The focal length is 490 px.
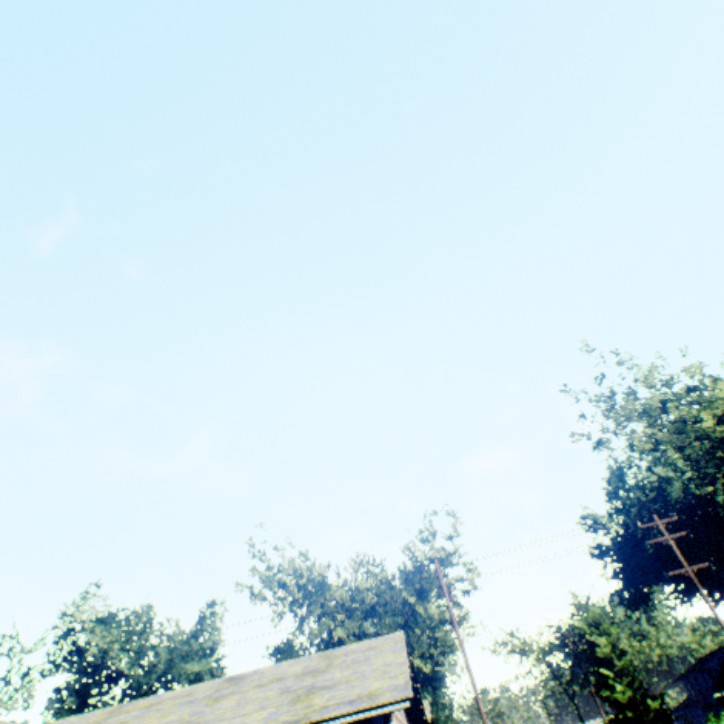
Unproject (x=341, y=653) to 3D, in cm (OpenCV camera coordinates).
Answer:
(-56, 782, 1248)

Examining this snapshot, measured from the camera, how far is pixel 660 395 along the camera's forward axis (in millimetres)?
37785

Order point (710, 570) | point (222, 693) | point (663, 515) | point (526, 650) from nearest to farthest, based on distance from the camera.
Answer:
point (222, 693) → point (710, 570) → point (663, 515) → point (526, 650)

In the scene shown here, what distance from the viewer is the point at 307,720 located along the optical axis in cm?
778

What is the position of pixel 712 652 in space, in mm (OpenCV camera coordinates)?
(49533, 41609, 67733)

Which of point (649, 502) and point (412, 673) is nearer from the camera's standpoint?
point (412, 673)

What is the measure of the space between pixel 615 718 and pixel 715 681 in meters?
21.8

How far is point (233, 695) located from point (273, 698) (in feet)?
5.91

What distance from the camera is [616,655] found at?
5662cm

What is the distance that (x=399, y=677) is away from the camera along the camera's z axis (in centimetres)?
897

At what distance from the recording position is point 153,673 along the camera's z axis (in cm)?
6516

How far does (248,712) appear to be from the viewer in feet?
29.9

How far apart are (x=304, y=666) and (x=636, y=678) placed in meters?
62.4

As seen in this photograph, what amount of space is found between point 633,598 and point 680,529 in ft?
51.4

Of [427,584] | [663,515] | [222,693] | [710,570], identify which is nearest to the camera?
[222,693]

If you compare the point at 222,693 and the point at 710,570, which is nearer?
the point at 222,693

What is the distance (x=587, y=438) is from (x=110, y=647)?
71307 millimetres

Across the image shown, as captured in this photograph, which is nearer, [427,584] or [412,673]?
[412,673]

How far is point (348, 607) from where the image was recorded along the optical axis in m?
35.8

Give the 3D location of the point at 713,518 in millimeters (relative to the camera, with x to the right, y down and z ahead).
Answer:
(41246, 18828, 57389)

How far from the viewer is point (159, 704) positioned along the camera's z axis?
11824 mm

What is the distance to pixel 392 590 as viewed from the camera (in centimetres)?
3823

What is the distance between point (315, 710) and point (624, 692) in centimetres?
6329
